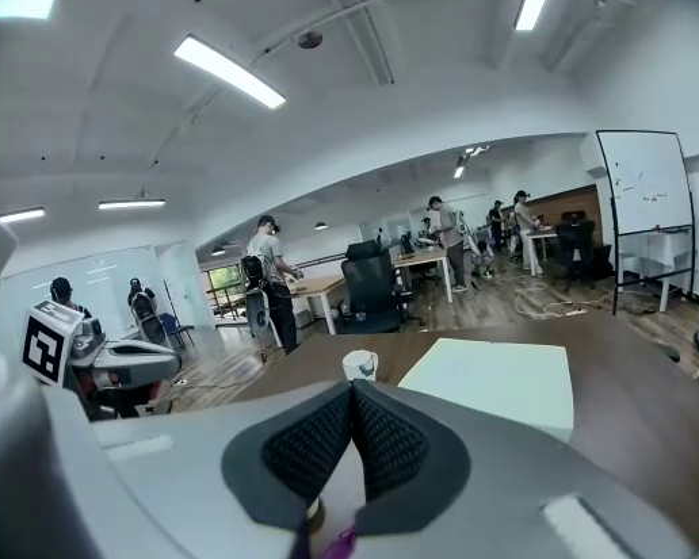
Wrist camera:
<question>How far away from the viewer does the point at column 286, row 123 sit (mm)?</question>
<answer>The point at column 286, row 123 sits about 2858 millimetres away.</answer>
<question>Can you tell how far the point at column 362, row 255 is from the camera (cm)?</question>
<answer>205.9 centimetres.</answer>
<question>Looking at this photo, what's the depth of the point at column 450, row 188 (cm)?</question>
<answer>The point at column 450, row 188 sits about 454.4 centimetres away.</answer>
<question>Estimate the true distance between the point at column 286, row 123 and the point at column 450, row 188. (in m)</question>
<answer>About 3.971 metres, straight-line.</answer>
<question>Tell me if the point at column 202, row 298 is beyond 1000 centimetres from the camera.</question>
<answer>no</answer>
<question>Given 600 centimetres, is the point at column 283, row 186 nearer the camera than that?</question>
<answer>yes</answer>
